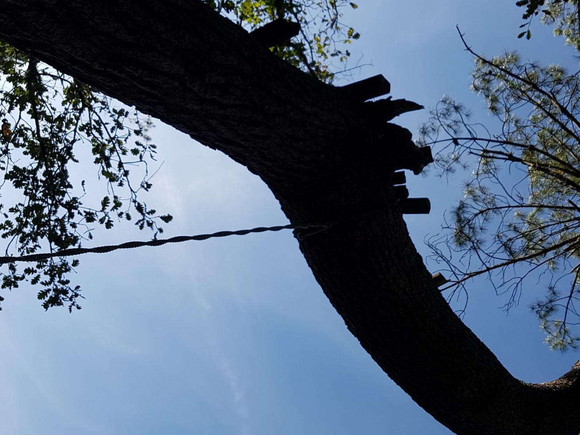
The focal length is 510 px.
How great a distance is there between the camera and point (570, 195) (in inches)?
234

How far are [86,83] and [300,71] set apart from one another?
1.01m

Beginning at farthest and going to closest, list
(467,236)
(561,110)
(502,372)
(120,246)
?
(467,236) > (561,110) > (502,372) > (120,246)

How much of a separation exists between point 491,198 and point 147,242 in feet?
14.7

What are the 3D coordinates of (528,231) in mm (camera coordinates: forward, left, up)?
(5325, -2581, -153)

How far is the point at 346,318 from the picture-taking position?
2.81 meters

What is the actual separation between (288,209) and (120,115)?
3554 mm

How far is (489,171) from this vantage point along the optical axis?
5.17 m

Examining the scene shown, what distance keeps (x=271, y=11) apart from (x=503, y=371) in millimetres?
4145

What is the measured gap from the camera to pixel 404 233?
9.09 feet

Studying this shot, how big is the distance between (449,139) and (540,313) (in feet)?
9.41

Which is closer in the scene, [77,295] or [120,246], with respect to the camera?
[120,246]

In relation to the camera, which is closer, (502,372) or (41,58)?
(41,58)

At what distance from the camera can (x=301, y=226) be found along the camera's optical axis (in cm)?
246

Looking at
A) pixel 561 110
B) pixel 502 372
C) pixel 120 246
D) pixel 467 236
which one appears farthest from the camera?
pixel 467 236

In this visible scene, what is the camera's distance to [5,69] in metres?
5.25

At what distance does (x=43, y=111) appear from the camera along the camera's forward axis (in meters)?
5.43

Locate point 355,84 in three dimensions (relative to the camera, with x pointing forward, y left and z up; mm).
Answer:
(2816, -372, 753)

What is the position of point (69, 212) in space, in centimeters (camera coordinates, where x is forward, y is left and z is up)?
(529, 223, 6)

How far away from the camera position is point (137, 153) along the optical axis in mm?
5720

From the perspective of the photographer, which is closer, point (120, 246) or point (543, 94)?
point (120, 246)

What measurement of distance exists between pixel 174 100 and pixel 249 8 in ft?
11.8

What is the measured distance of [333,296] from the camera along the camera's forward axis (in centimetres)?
277
